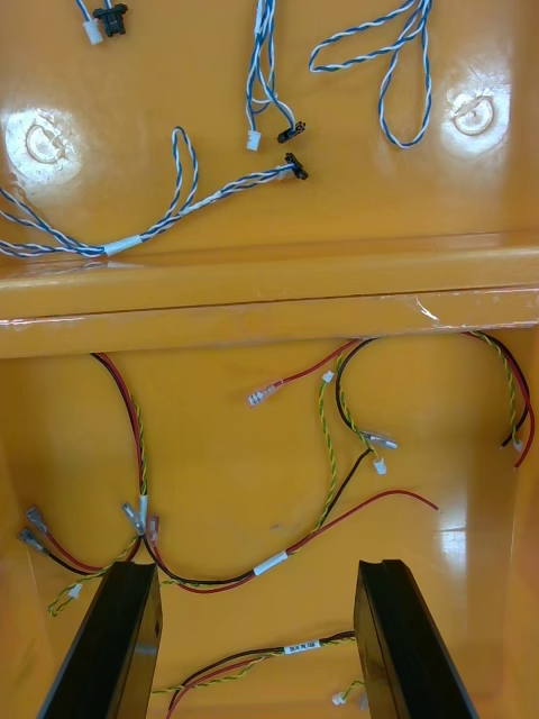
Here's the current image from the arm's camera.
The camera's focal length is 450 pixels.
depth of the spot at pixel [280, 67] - 8.0 inches.
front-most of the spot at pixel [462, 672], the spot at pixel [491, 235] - The spot at pixel [491, 235].
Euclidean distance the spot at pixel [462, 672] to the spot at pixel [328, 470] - 7.2 inches.
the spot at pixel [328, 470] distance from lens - 10.2 inches.
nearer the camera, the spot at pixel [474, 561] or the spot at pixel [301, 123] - The spot at pixel [301, 123].
